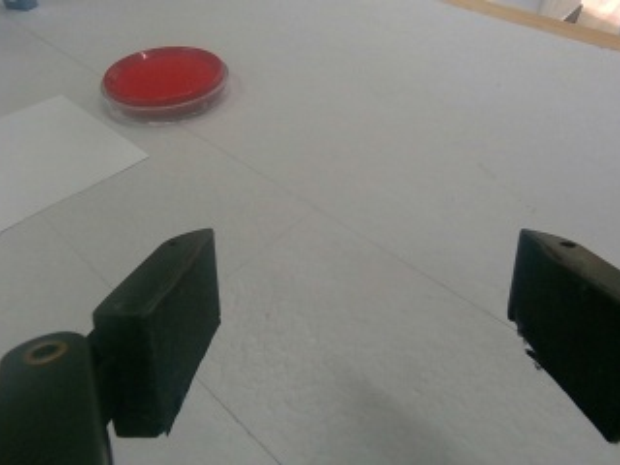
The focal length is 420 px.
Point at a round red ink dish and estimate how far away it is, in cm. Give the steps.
Pixel: (163, 84)
Edges: (103, 84), (223, 84)
Span in pixels = 223 − 103 = 120 px
Actual span ≈ 7.4 cm
Depth = focal length × actual span ÷ span in pixels = 420 × 7.4 ÷ 120 = 25.9 cm
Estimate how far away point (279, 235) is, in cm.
19.4
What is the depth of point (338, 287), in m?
0.174
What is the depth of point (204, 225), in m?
0.198
